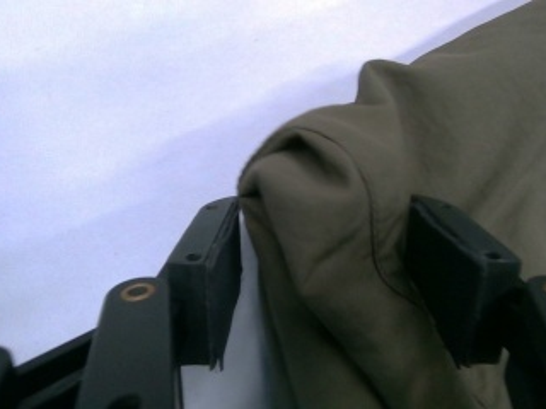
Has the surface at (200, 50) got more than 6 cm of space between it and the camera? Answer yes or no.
Yes

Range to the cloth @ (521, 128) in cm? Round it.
14

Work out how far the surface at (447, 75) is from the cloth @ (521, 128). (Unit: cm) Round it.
4

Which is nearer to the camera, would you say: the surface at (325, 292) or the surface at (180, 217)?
surface at (325, 292)

